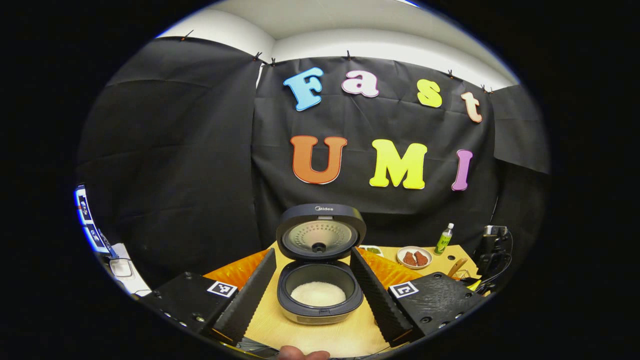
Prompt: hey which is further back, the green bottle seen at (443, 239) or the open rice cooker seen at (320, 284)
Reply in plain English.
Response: Looking at the green bottle seen at (443, 239) and the open rice cooker seen at (320, 284), the one further back is the green bottle.

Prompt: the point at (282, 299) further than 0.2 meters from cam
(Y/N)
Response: Y

